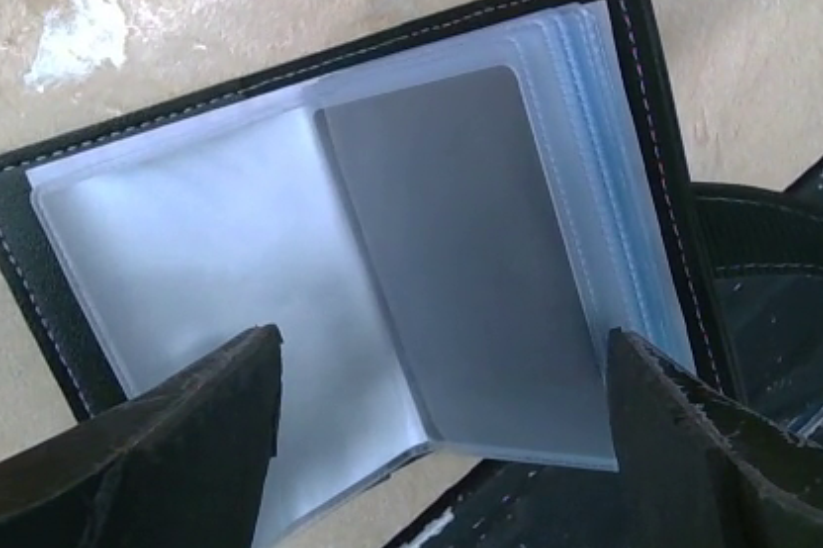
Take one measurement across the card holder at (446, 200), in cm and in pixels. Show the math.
True span ≈ 13.2 cm
Edges: (64, 390), (685, 189)
Span in pixels = √((685 - 64)² + (390 - 189)²) = 653 px
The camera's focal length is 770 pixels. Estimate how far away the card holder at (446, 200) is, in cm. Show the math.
Distance from the camera = focal length · true span / span in pixels = 770 · 13.2 / 653 = 15.6 cm
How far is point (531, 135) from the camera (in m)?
0.139
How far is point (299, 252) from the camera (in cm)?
17.1
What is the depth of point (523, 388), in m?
0.163
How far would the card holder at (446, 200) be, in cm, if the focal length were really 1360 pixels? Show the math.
Distance from the camera = focal length · true span / span in pixels = 1360 · 13.2 / 653 = 27.5 cm
